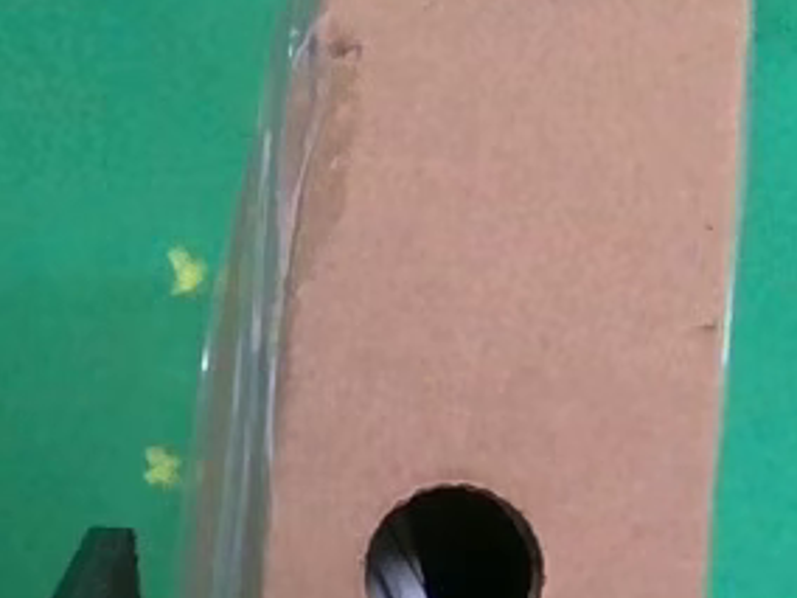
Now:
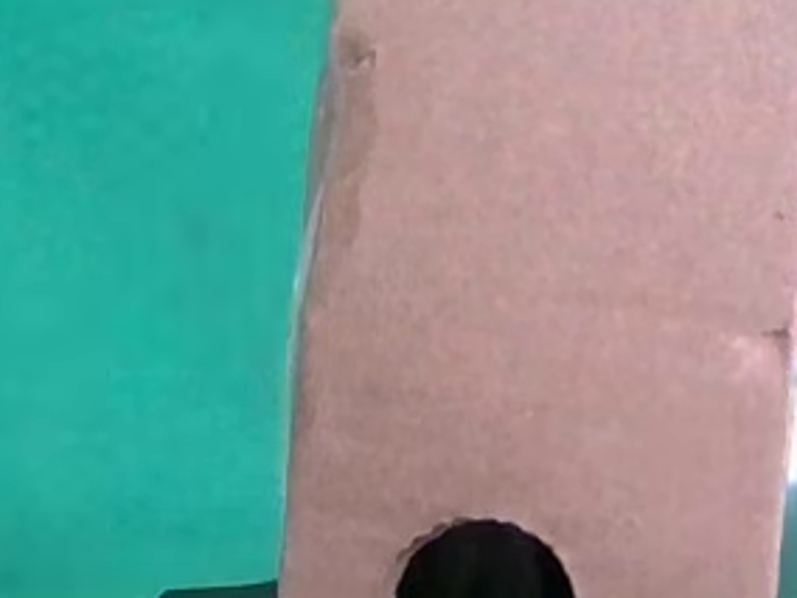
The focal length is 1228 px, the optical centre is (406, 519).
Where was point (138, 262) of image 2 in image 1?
out of view
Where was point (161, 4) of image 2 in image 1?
out of view
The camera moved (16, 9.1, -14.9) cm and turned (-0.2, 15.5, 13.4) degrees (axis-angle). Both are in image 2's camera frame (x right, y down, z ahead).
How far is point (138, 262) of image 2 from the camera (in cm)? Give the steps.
Same point in image 1: out of view, so can't triangulate
Estimated depth ~ 58.0 cm
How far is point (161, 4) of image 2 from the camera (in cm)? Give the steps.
Same point in image 1: out of view, so can't triangulate
Estimated depth ~ 59.8 cm
